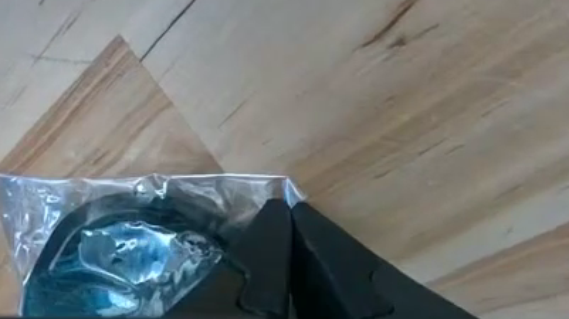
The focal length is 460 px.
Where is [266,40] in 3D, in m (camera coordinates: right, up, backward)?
(-0.004, 0.024, -0.092)

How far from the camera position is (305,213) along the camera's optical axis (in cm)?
9.5

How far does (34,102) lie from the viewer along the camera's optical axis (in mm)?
114

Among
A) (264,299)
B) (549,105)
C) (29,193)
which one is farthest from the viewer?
(29,193)

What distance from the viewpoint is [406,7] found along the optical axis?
0.084m

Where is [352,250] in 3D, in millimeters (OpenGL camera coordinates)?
(11, -15, -77)

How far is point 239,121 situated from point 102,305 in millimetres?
63

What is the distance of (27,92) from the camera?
0.373ft

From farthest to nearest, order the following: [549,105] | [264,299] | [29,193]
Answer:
1. [29,193]
2. [549,105]
3. [264,299]

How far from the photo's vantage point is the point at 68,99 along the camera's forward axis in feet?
0.364

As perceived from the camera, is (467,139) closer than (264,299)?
No

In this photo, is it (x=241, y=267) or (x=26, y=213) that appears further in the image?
(x=26, y=213)

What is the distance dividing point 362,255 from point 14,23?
9.9 centimetres

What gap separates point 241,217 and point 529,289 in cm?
6.1

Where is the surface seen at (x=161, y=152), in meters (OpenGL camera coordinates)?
(-0.030, 0.002, -0.109)

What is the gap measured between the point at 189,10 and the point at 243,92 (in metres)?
0.021

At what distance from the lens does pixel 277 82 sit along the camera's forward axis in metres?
0.095

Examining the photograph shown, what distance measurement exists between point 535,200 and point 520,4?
0.118 feet

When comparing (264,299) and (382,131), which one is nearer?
(264,299)

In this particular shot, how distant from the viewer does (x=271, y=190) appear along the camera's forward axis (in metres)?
0.104

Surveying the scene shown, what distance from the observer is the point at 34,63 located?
0.110 metres

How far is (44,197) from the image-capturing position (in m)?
0.124
